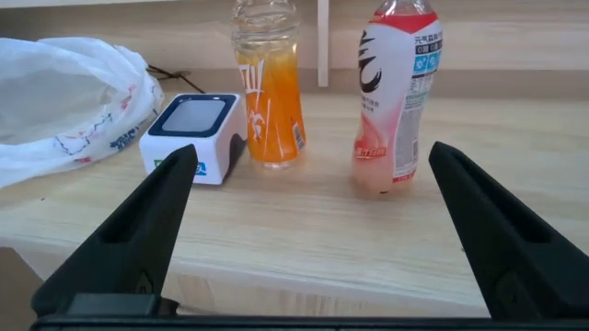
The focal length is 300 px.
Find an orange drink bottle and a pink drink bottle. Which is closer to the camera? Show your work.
Orange drink bottle: at (268, 93), depth ≈ 30.1 cm
Pink drink bottle: at (396, 101), depth ≈ 24.6 cm
Comparison: 24.6 < 30.1
Answer: pink drink bottle
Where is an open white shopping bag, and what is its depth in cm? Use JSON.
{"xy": [69, 101], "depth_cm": 56.8}
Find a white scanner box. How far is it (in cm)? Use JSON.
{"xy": [194, 137], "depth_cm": 32.8}
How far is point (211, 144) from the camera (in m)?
0.320
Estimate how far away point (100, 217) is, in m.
0.332
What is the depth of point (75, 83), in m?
0.555
